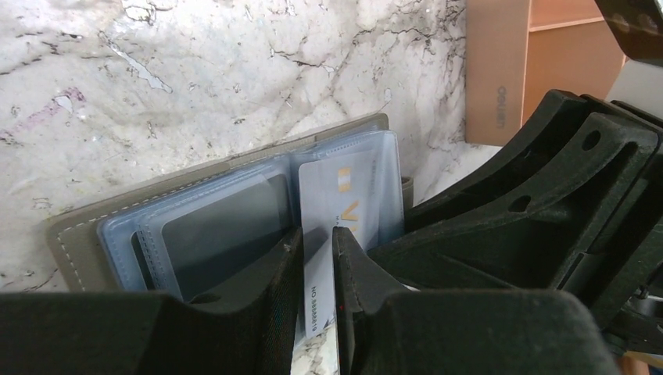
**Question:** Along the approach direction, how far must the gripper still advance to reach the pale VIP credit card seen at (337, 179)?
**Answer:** That'd be 2.1 cm.

